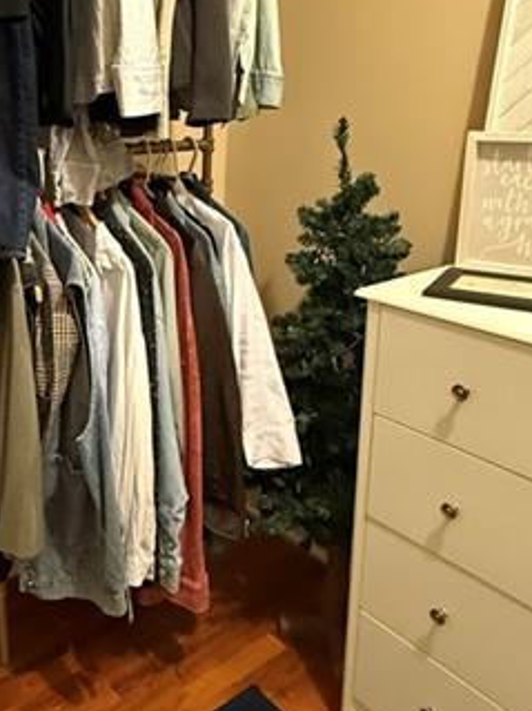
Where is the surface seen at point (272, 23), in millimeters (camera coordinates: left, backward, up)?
(-11, -1297, 632)

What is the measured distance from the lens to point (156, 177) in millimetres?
1511

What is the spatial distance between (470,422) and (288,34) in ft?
3.74

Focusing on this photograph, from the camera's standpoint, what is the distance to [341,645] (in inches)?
71.2

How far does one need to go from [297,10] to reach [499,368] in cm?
113

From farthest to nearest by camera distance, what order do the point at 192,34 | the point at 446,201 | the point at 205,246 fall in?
1. the point at 446,201
2. the point at 205,246
3. the point at 192,34

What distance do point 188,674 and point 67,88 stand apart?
1.31 metres

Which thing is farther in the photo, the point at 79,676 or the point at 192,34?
the point at 79,676

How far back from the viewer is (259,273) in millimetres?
2126

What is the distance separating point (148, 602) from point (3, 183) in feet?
3.96

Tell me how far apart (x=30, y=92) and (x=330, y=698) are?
4.61ft

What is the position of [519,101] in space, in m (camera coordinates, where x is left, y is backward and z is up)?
(-0.48, -1.45, 0.50)

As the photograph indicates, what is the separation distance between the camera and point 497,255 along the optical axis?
4.74ft

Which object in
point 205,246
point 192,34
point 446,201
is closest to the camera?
point 192,34

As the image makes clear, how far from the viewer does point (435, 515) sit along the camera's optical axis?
1.34m

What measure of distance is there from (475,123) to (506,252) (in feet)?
1.06

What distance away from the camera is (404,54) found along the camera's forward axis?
1632 millimetres

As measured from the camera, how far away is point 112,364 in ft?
4.26

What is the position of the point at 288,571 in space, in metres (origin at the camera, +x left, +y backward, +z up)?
(-0.04, -2.09, -0.57)

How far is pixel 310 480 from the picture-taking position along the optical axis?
1.66 meters

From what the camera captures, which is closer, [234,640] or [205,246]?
[205,246]

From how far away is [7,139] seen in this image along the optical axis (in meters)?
1.00

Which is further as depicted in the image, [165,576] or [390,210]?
[390,210]
